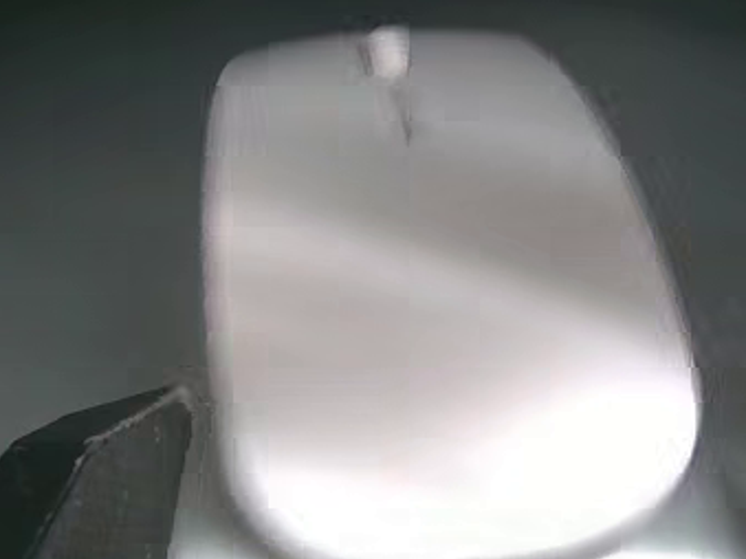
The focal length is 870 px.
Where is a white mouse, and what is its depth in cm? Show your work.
Pixel: (434, 298)
Opposite edges: (207, 335), (665, 269)
Apparent size = √((665 - 207)² + (335 - 269)²) = 463 px
Actual size ≈ 5.4 cm
Depth = focal length · actual size / apparent size = 870 · 5.4 / 463 = 10.1 cm
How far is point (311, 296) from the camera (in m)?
0.10
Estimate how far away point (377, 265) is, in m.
0.10
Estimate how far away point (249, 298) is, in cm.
10.0
